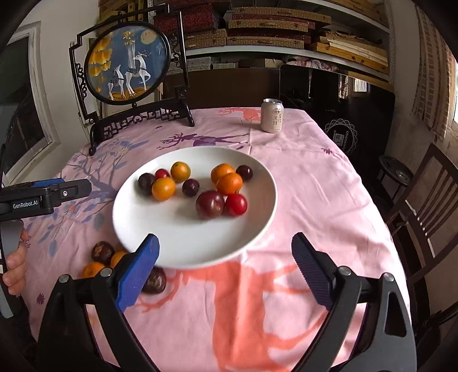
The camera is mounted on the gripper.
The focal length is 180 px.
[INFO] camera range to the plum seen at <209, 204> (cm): 22.6
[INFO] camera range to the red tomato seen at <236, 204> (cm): 23.5
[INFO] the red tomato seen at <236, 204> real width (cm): 3.0
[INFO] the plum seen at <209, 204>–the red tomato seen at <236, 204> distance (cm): 3.5
